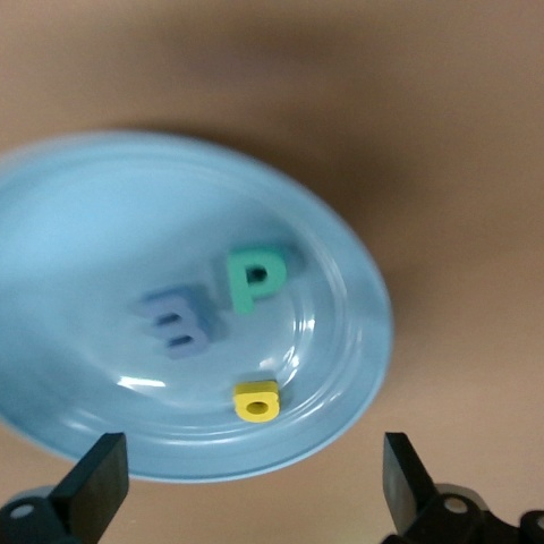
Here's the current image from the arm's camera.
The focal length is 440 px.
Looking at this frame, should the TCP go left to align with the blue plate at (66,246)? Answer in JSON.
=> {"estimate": true}
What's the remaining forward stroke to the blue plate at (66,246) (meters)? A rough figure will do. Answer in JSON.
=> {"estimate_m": 0.03}
